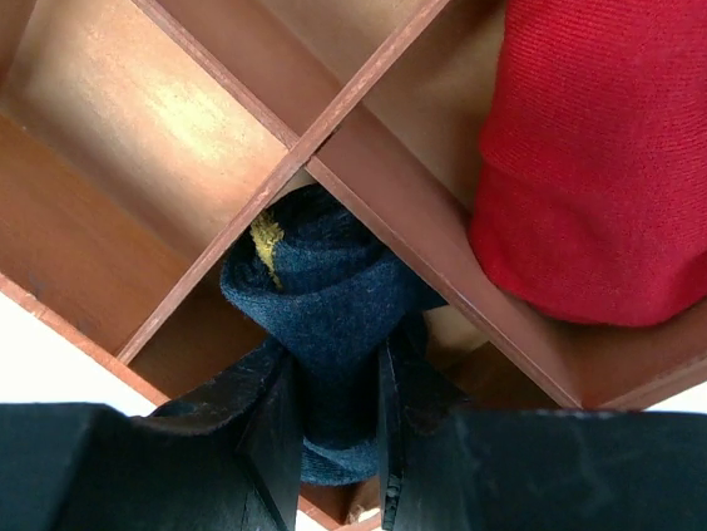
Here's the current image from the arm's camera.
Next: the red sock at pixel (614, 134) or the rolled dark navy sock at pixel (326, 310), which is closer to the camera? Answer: The red sock.
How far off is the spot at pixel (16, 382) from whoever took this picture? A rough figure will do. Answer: Roughly 230 millimeters.
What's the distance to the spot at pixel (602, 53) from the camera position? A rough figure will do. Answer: Roughly 75 millimeters.
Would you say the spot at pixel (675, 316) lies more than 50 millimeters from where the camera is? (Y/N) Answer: Y.
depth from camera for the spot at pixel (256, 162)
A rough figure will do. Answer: Roughly 144 millimeters.
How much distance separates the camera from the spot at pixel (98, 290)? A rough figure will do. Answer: Roughly 140 millimeters.
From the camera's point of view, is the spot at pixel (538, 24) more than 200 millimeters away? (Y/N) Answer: N.
